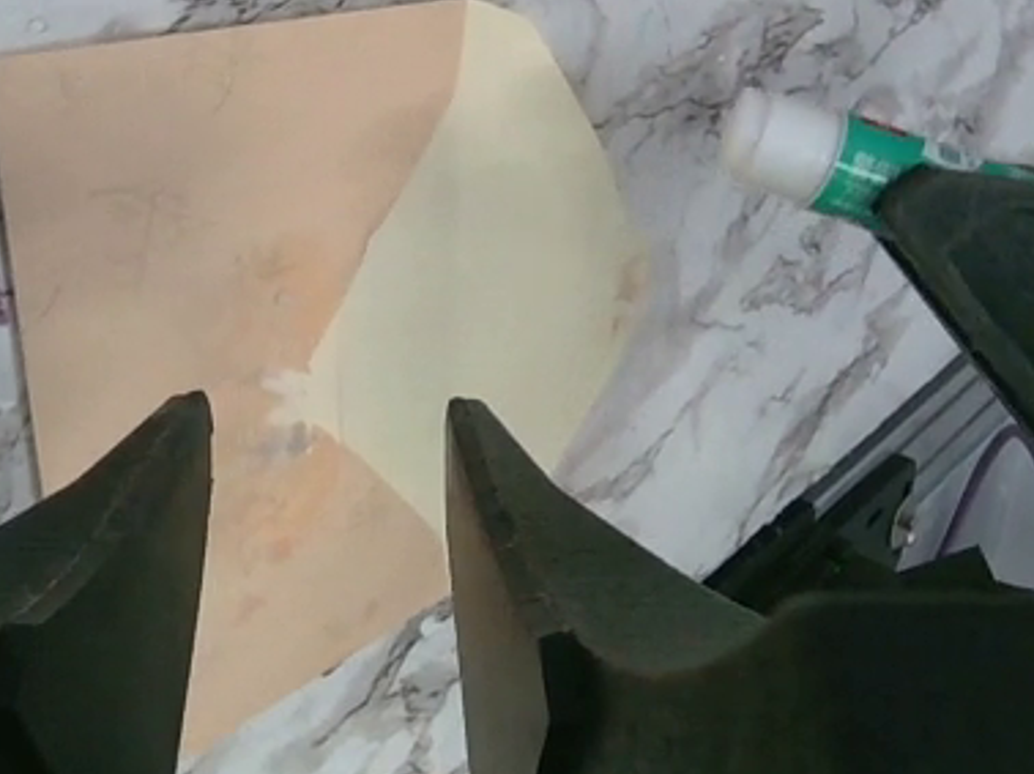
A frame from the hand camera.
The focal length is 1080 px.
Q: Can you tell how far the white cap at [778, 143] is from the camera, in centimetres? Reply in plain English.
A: The white cap at [778, 143] sits 19.1 cm from the camera.
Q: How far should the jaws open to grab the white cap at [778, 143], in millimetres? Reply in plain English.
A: The width across the white cap at [778, 143] works out to 20 mm.
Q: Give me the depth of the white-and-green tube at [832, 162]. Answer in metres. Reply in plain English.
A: The white-and-green tube at [832, 162] sits 0.189 m from the camera.
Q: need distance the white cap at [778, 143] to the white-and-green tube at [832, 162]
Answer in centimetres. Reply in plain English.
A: The white-and-green tube at [832, 162] lies at a distance from the white cap at [778, 143] of about 1.0 cm.
